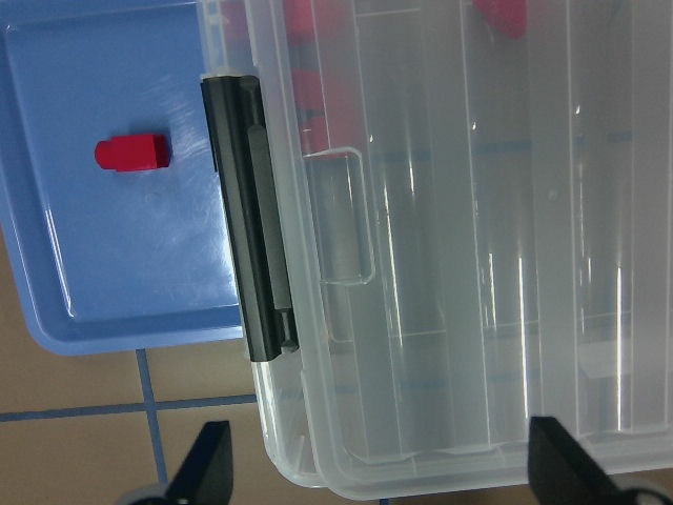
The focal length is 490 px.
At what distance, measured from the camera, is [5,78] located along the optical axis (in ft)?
1.439

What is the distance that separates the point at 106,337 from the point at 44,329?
59mm

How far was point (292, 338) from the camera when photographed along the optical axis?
320 mm

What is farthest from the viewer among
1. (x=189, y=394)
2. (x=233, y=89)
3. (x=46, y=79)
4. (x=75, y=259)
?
(x=189, y=394)

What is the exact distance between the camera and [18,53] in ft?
1.442

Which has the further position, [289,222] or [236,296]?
[236,296]

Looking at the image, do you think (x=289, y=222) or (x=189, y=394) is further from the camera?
(x=189, y=394)

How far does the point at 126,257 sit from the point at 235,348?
141mm

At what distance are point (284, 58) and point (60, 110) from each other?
287 millimetres

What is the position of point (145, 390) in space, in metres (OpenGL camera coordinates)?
(-0.204, -0.144, -0.514)

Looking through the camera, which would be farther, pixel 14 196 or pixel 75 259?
pixel 75 259

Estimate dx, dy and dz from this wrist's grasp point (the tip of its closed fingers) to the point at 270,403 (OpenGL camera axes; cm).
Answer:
(-5.8, -4.3, -16.7)

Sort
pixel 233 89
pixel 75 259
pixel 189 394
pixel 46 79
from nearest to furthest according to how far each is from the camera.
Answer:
pixel 233 89 → pixel 46 79 → pixel 75 259 → pixel 189 394

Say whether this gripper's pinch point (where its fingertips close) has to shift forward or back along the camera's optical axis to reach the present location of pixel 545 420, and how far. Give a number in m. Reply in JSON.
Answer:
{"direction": "back", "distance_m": 0.020}

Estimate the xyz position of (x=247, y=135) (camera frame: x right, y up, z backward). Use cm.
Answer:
(-5.5, 7.1, -29.0)

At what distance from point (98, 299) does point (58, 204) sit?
0.326ft

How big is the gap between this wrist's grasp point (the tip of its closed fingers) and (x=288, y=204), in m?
0.164

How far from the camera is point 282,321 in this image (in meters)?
0.317

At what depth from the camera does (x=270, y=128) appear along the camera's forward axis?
0.284 meters

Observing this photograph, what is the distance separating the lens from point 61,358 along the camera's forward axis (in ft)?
1.657

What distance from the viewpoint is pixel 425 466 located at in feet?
1.097

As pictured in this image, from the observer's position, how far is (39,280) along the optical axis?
46.6cm

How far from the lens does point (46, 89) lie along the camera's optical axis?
1.466 ft

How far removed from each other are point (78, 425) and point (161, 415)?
0.091m

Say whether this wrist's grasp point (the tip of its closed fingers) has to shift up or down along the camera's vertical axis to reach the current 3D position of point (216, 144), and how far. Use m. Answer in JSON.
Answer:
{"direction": "up", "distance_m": 0.123}

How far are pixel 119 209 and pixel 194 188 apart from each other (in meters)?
0.076

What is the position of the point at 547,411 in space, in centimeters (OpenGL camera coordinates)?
(14.2, -10.7, -33.2)
